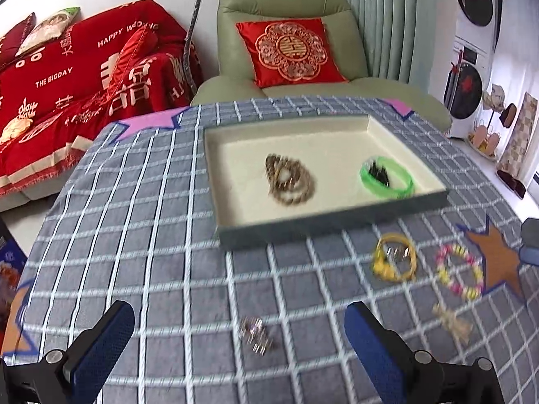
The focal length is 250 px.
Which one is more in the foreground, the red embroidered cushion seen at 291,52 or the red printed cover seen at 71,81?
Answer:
The red embroidered cushion.
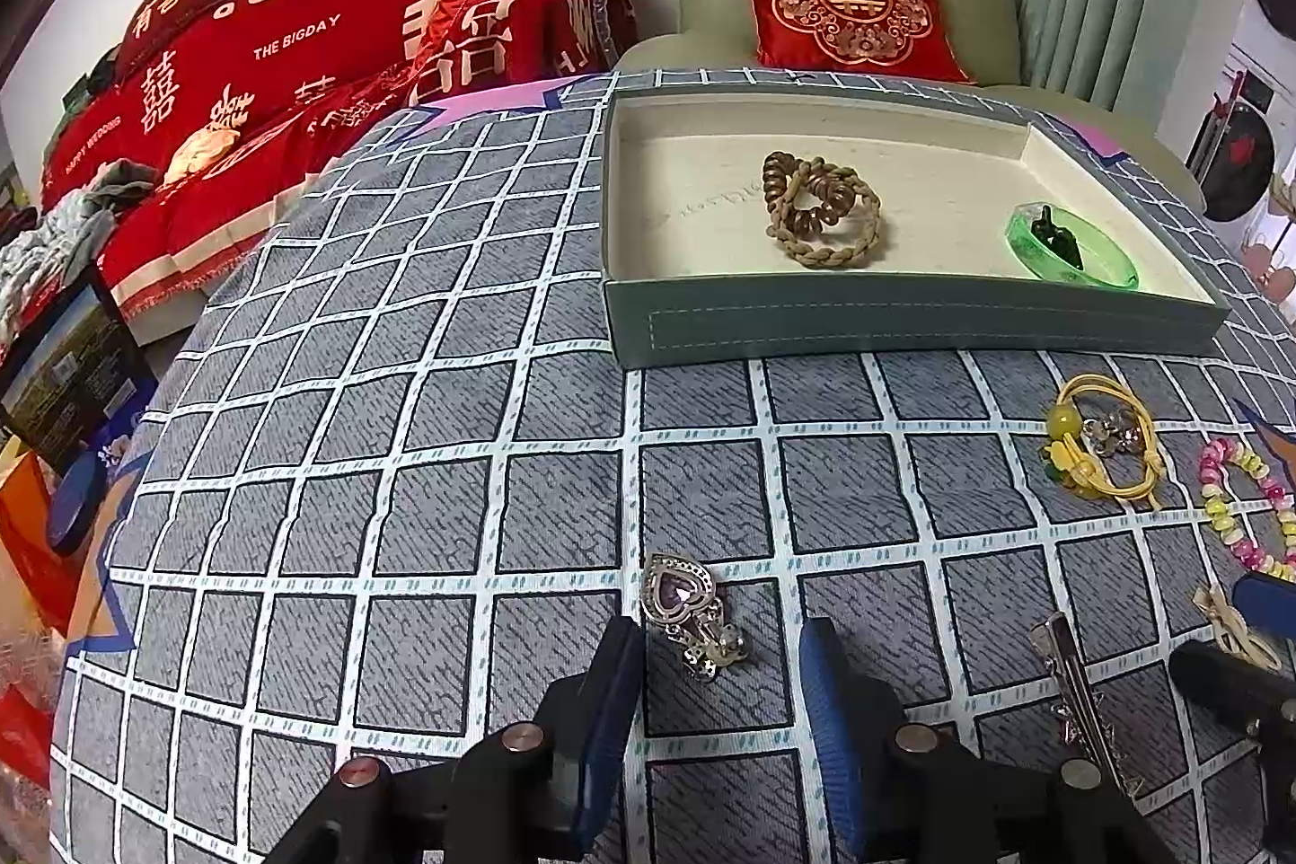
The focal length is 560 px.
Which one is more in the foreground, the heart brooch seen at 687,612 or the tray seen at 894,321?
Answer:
The heart brooch.
